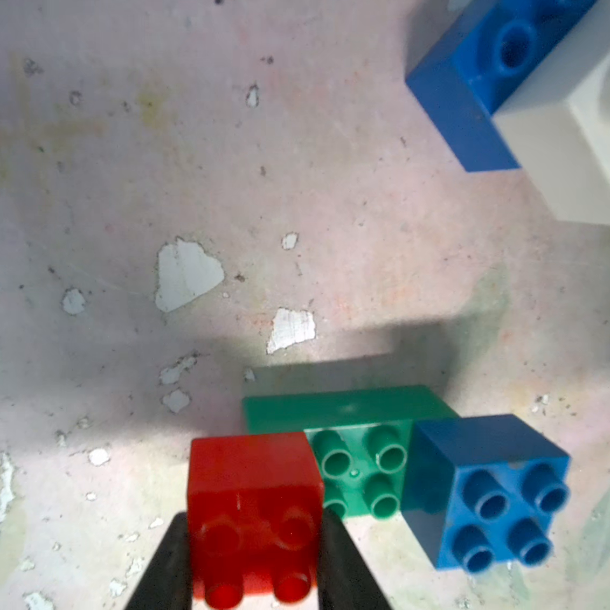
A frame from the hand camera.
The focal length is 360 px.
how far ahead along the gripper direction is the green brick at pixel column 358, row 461 Estimated 1.2 centimetres.
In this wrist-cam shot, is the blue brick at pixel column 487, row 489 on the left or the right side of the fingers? Right, that's it.
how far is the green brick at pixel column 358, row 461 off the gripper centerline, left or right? 3.0 centimetres right.
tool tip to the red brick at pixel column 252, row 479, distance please Distance is 2.0 centimetres.
